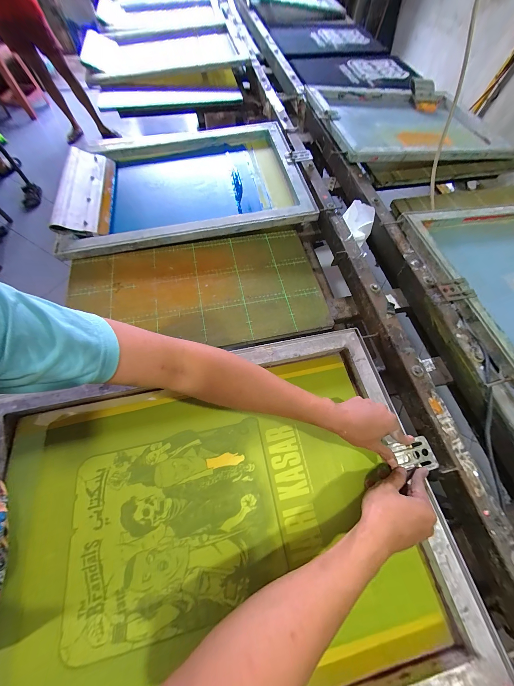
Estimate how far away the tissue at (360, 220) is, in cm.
68.2
